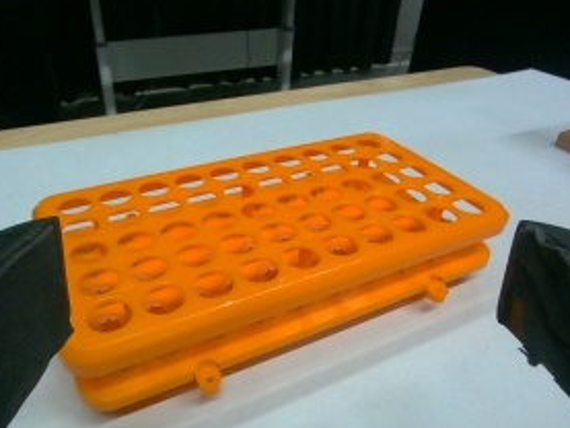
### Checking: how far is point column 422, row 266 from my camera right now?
Close to 0.25 meters.

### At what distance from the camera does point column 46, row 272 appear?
0.08 meters, roughly.

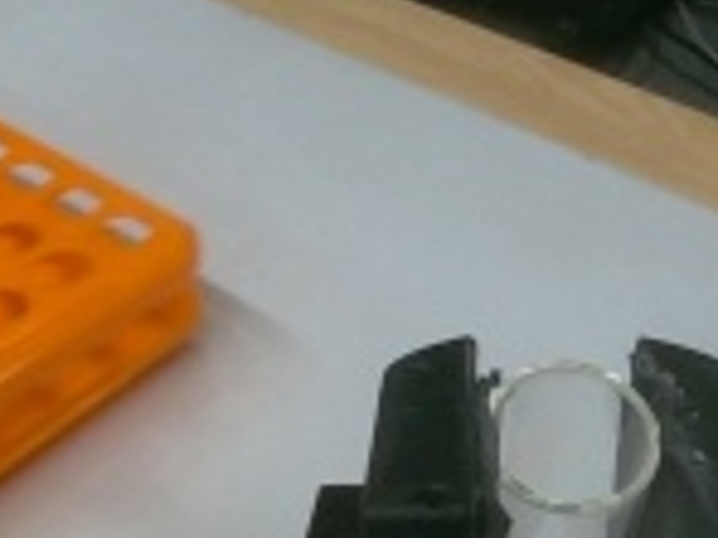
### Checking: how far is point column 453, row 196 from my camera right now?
Close to 0.42 meters.

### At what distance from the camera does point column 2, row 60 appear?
0.50 meters, roughly.

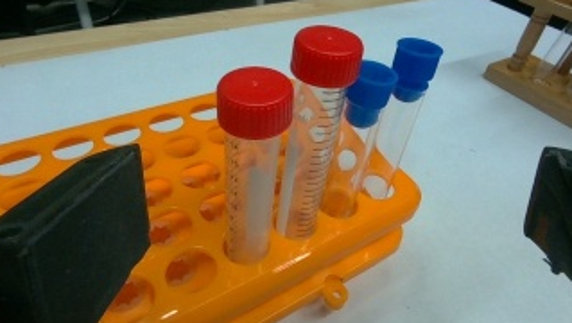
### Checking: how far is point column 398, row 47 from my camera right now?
Close to 0.14 meters.

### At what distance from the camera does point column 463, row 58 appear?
0.40 meters, roughly.

